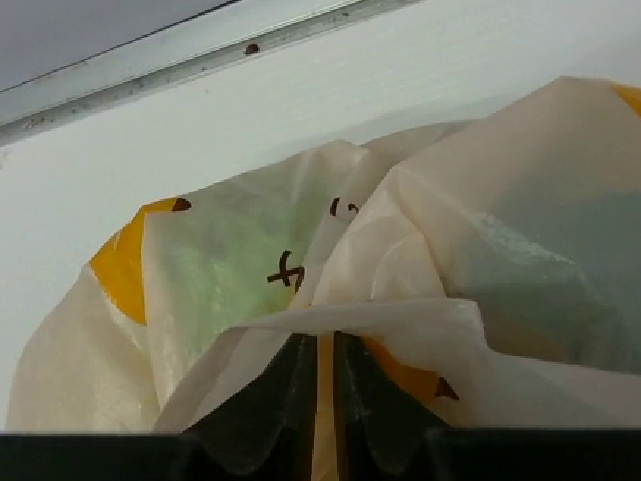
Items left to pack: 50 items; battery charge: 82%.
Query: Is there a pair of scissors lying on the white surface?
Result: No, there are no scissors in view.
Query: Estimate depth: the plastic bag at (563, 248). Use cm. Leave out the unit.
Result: 15.2
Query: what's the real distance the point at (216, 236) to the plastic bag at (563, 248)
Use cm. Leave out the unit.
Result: 9.7
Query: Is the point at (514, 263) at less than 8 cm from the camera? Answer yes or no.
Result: No
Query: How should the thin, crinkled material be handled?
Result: Grip a fold gently and avoid tearing it.
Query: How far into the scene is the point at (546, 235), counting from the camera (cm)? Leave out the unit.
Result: 15.2
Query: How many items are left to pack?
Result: There are 50 items left to pack.
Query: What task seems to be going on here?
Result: Grasping or handling a plastic bag.
